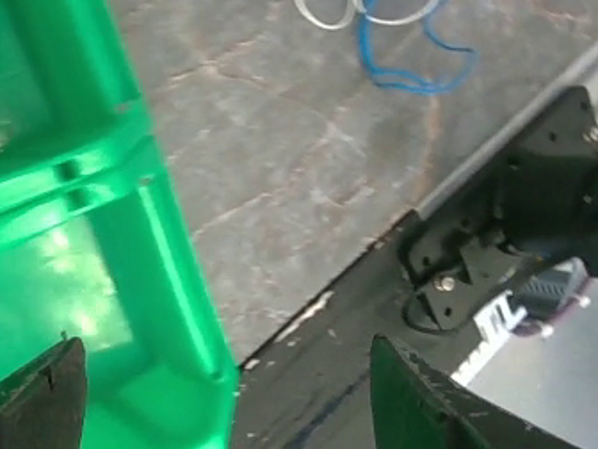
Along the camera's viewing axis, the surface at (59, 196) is 8.8 inches out.
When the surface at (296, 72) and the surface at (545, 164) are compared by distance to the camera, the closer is the surface at (296, 72).
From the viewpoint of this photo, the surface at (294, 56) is 14.6 inches away.
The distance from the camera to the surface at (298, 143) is 14.8 inches.
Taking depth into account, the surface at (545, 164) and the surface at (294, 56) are 6.9 inches apart.
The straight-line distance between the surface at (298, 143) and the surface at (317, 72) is 1.6 inches.
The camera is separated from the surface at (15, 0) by 10.9 inches.
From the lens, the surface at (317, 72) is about 15.0 inches away.
